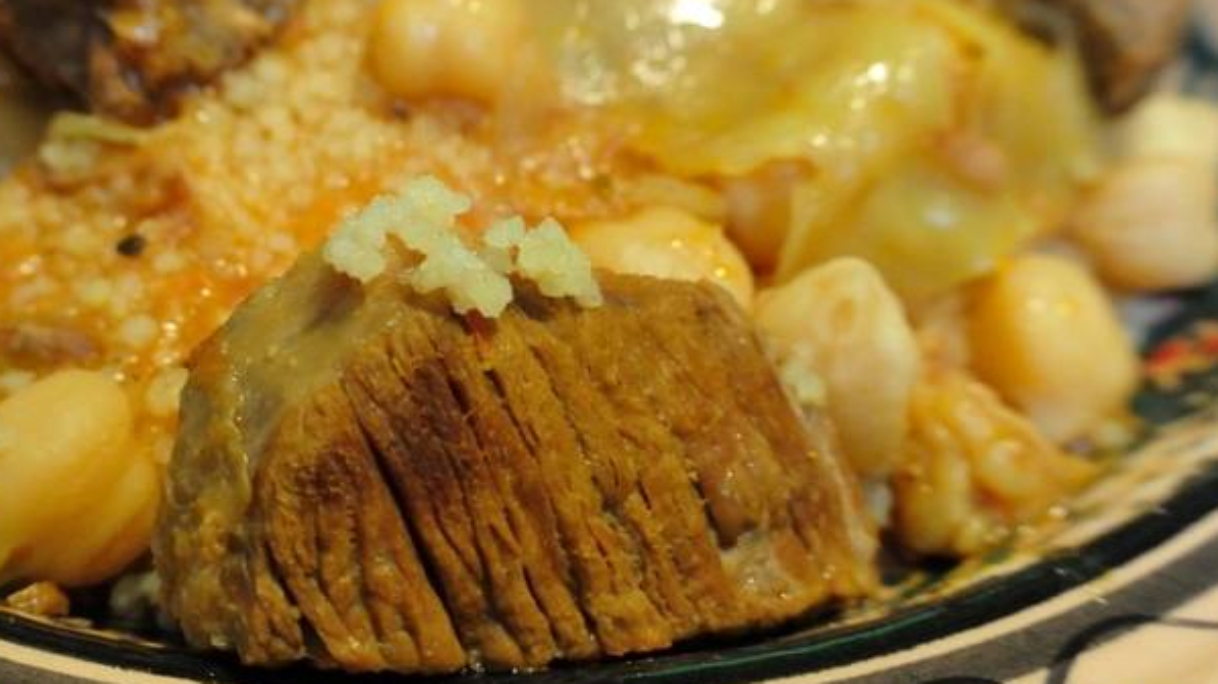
Taking its longest dimension, the grated white garnish near (455, 255) measures about 0.7 in.
The estimate for the length of the food on plate near (491, 463) is 1.8 in.
Going straight from the grated white garnish near (455, 255) to the food on plate near (491, 463) covers 0.6 in.
